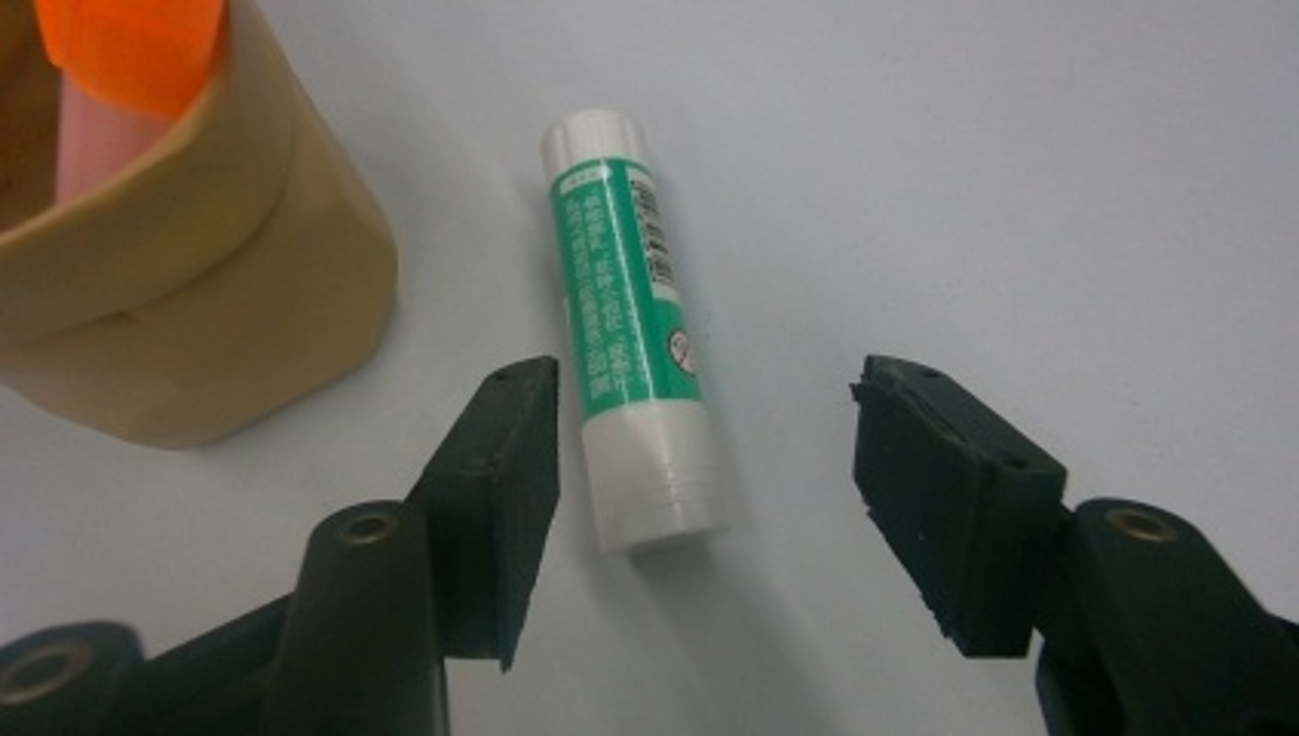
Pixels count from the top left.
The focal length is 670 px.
1. Would you say the green-and-white glue stick or the tan cup is farther from the camera?
That's the green-and-white glue stick.
2. I'm curious how wide the green-and-white glue stick is.
2.3 centimeters wide.
3. distance the green-and-white glue stick @ (629,323) and the tan cup @ (197,308)
approx 7.1 centimeters
